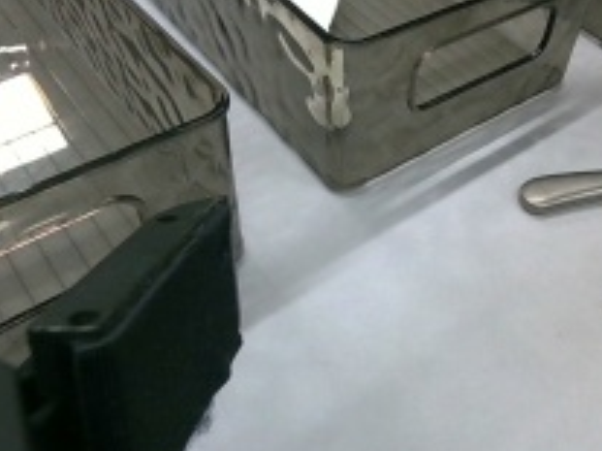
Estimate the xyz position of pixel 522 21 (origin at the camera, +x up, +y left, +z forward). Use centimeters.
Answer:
(11.1, -11.9, 32.2)

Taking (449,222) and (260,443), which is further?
(449,222)

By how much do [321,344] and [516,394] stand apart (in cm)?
6.9

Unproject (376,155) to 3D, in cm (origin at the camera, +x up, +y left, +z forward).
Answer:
(2.9, -3.2, 26.1)

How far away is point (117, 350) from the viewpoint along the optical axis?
0.223ft

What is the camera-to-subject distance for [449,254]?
0.813 feet

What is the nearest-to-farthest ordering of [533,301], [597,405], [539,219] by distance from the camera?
[597,405], [533,301], [539,219]

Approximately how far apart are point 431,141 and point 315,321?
10.1 centimetres

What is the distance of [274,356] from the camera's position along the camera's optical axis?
22.4 centimetres

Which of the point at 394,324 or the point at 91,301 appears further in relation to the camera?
the point at 394,324

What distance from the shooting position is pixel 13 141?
0.961 ft

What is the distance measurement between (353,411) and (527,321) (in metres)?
0.07

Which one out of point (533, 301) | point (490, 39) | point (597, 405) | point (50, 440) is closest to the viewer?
point (50, 440)

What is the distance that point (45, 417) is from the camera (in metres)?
0.07

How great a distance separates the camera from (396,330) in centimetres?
22.8

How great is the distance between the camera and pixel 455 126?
280 mm

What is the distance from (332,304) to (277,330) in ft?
0.07

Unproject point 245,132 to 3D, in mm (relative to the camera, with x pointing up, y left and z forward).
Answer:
(43, 24, 297)

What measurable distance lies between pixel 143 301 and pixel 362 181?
202mm

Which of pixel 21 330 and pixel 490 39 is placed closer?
pixel 21 330

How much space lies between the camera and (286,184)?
0.902ft

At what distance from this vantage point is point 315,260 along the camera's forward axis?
0.817ft

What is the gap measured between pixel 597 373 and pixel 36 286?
20.0 cm
